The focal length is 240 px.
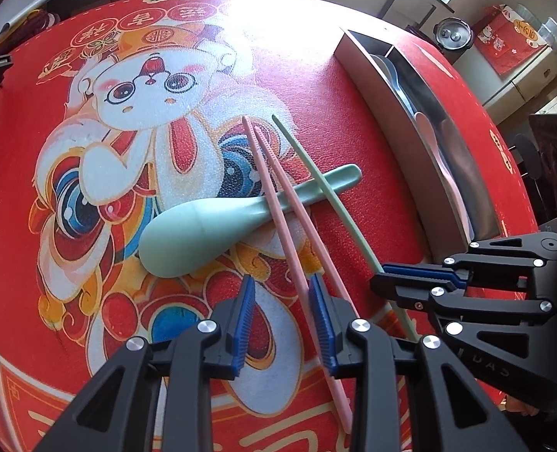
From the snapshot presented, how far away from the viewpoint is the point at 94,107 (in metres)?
0.137

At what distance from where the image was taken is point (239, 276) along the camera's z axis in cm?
13.2

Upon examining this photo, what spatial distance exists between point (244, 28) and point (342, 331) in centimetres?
31.8

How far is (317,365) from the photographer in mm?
126

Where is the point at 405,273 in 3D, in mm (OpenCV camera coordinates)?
(79, 30, 132)

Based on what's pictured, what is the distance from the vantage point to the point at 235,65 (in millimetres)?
186

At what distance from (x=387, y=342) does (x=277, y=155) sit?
13.6 centimetres

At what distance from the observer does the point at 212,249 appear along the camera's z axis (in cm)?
11.8

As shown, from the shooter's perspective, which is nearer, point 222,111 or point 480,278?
point 480,278

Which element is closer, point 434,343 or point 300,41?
point 434,343

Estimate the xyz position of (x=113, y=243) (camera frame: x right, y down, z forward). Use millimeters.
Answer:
(-98, 11, 116)

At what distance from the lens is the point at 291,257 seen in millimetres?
124

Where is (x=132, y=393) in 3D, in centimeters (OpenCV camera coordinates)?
(-4.1, 4.7, 4.5)

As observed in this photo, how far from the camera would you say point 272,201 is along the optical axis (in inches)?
5.31

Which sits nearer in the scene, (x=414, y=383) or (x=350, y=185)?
(x=414, y=383)

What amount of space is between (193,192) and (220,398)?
0.408 feet

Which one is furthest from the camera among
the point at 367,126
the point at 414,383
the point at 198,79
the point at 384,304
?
the point at 367,126

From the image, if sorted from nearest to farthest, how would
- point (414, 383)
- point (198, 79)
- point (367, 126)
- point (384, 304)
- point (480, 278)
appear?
point (414, 383) → point (480, 278) → point (384, 304) → point (198, 79) → point (367, 126)

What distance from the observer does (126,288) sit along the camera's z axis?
0.112 metres

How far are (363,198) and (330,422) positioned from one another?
164 mm

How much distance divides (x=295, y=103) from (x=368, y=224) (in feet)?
0.386

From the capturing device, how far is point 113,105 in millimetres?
142

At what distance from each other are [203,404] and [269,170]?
13.7cm
